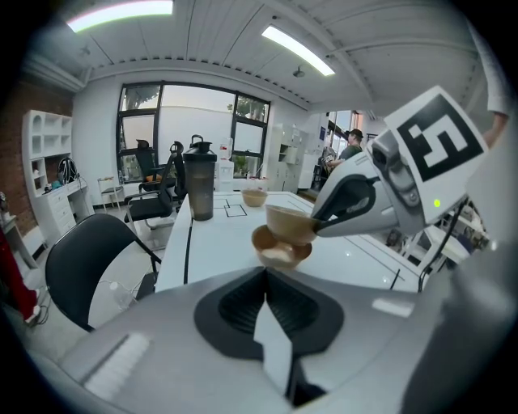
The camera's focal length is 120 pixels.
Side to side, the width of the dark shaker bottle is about 75 mm.
